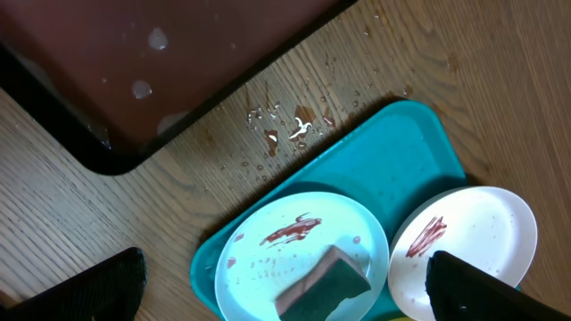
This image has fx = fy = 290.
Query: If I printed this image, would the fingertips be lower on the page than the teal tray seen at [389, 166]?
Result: Yes.
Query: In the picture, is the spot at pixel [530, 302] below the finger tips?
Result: Yes.
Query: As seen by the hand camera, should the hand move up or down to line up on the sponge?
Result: To face the sponge head-on, the arm should shift in its camera frame down.
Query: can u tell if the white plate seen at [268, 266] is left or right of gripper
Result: In this image, the white plate seen at [268, 266] sits on the gripper's left.
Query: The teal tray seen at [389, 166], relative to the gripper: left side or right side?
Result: To reach the teal tray, the hand has to go right.
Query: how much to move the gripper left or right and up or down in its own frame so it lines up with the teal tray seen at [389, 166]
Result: The in-plane displacement from the gripper axis to the teal tray seen at [389, 166] amounts to 111 mm to the right and 70 mm down.
